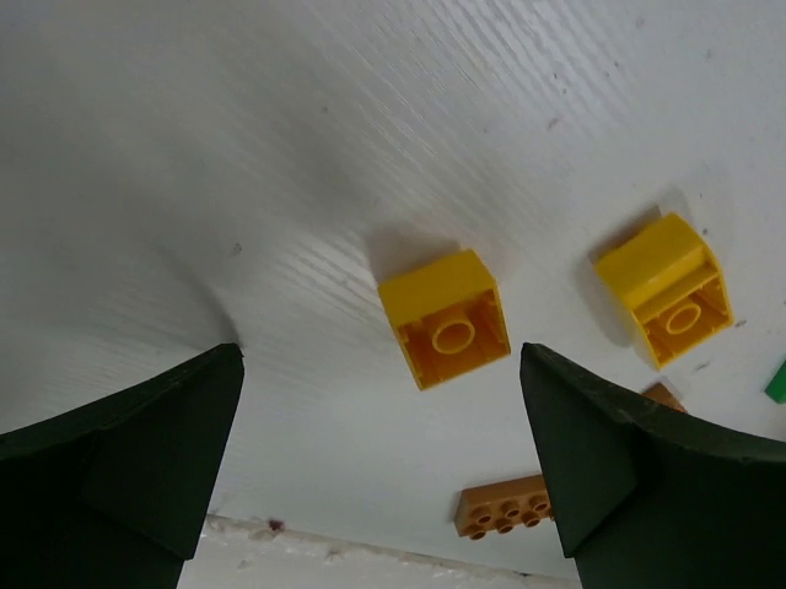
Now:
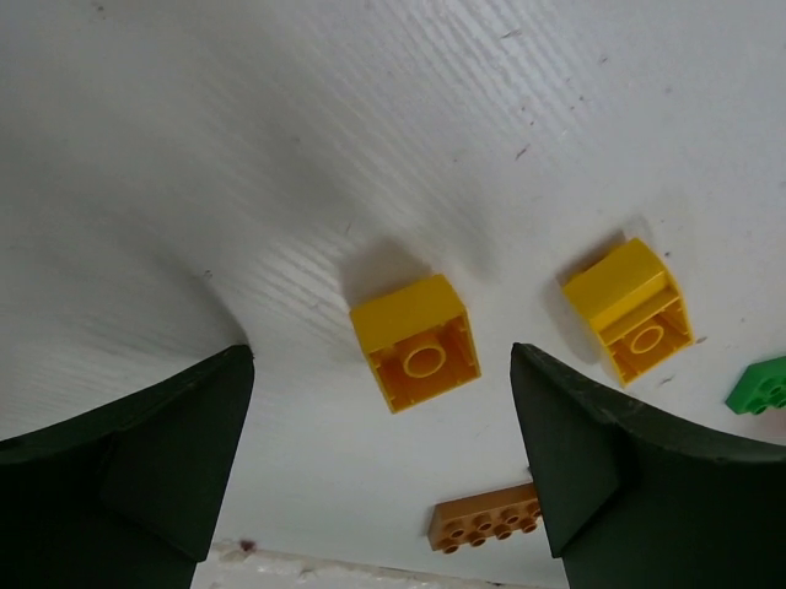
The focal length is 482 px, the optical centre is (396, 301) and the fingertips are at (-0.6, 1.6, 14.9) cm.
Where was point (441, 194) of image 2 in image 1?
[471, 166]
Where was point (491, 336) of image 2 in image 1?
[521, 314]
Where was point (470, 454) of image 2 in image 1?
[499, 438]
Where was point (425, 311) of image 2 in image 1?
[454, 286]
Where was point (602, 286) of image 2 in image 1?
[636, 262]
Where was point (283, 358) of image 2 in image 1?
[311, 335]
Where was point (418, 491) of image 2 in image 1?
[445, 475]
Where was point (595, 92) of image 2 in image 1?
[630, 58]
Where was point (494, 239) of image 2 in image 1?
[524, 214]
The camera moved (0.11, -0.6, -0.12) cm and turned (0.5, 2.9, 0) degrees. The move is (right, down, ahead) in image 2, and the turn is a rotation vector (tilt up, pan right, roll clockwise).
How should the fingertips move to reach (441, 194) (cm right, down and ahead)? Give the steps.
Same point in image 1: (471, 166)
Lens distortion: small
Without the rotation = (471, 166) rotated by (-0.5, -2.9, 0) degrees = (446, 171)
Parallax in y = 171 − 194 = -23 px
Pixels from centre = 171 − 301 = -130 px
Depth = (focal length × move down − pixels from centre × move ahead) / parallax = (482 × (-0.6) − (-130) × (-0.12)) / (-23) = (-289.2 − 15.6) / (-23) = -304.8 / (-23) = 13.3 cm
Right of the camera = (x − centre x) × depth / focal length = (441 − 396) × 13.3 / 482 = 1.2 cm
Down from the camera = (y − centre y) × depth / focal length = (194 − 301) × 13.3 / 482 = -3.0 cm
Offset = (right, down, depth) − fingertips = (1.2, -3.0, 13.3) − (-0.6, 1.6, 14.9) = (1.8, -4.6, -1.6) cm
Would closing now pinch that exact spot? no
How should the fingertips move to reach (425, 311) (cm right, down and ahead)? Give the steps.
Same point in image 1: (454, 286)
Lens distortion: small
Without the rotation = (454, 286) rotated by (-0.5, -2.9, 0) degrees = (429, 290)
Parallax in y = 290 − 311 = -21 px
Pixels from centre = 290 − 301 = -11 px
Depth = (focal length × move down − pixels from centre × move ahead) / parallax = (482 × (-0.6) − (-11) × (-0.12)) / (-21) = (-289.2 − 1.32) / (-21) = -290.52 / (-21) = 13.8 cm
Right of the camera = (x − centre x) × depth / focal length = (425 − 396) × 13.8 / 482 = 0.8 cm
Down from the camera = (y − centre y) × depth / focal length = (311 − 301) × 13.8 / 482 = 0.3 cm
Offset = (right, down, depth) − fingertips = (0.8, 0.3, 13.8) − (-0.6, 1.6, 14.9) = (1.4, -1.3, -1.1) cm
Would closing now pinch that exact spot? maybe
